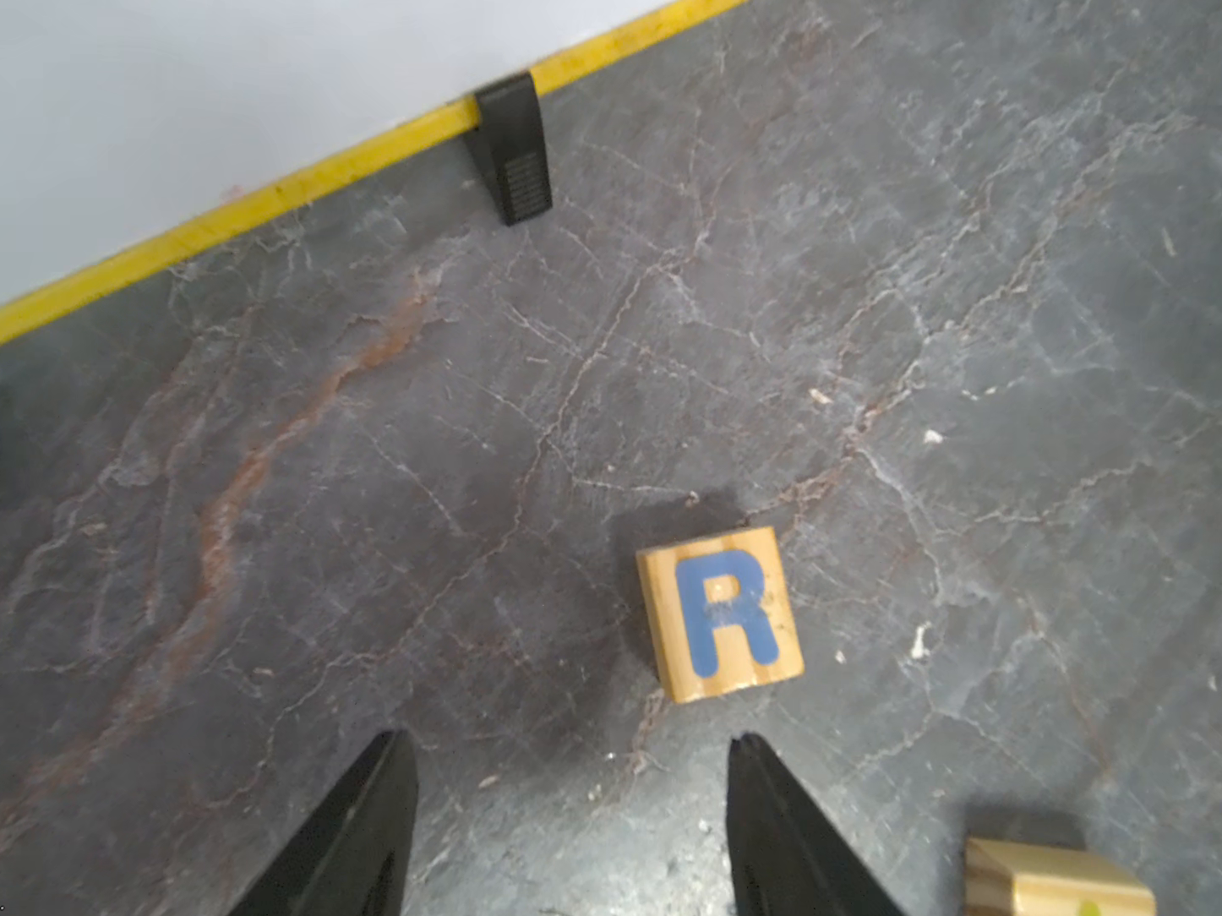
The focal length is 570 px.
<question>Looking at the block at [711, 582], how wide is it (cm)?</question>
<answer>It measures about 3.0 cm.</answer>
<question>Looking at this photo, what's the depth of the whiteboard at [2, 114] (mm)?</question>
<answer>Somewhere near 93 mm.</answer>
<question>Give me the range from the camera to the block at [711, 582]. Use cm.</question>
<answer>It's about 12.2 cm away.</answer>
